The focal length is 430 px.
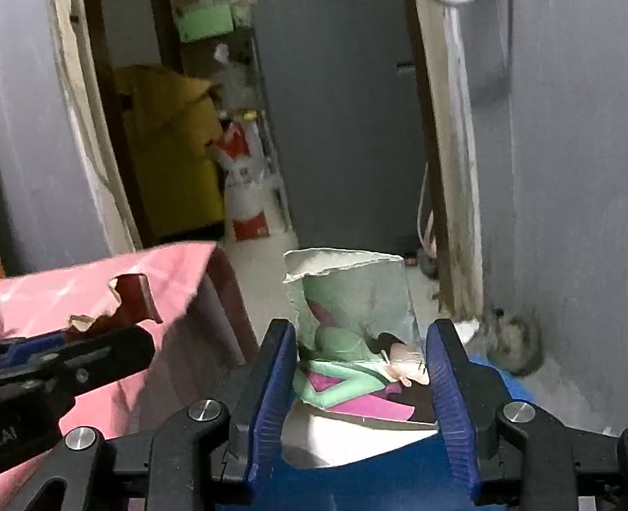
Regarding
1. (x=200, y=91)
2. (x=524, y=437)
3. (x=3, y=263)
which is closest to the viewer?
(x=524, y=437)

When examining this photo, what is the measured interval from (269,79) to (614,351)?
39.21 inches

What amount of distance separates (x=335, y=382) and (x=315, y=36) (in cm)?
107.8

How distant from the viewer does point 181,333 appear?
1.080 feet

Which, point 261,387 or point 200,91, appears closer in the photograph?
point 261,387

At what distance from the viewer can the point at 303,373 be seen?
11.8cm

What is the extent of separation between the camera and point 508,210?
2.756ft

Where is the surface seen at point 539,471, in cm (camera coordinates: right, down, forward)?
(3.6, 3.7, 5.7)

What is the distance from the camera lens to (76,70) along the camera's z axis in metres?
0.67

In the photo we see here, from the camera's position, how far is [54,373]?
11.8 cm

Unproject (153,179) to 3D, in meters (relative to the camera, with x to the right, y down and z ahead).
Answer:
(-0.678, -0.304, 1.674)

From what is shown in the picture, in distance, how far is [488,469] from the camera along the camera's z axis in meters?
0.06

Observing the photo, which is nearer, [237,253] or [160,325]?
[160,325]

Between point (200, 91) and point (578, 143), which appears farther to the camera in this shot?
point (200, 91)

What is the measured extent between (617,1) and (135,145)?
1.69m

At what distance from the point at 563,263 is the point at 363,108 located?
0.67 m

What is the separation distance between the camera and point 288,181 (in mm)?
1153

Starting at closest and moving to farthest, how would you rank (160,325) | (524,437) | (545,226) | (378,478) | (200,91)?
(524,437), (160,325), (378,478), (545,226), (200,91)

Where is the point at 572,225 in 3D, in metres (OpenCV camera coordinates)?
(0.444, -0.045, 0.634)

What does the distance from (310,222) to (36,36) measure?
0.87m

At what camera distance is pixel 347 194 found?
1191mm

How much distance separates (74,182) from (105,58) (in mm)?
276

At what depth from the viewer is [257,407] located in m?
0.08
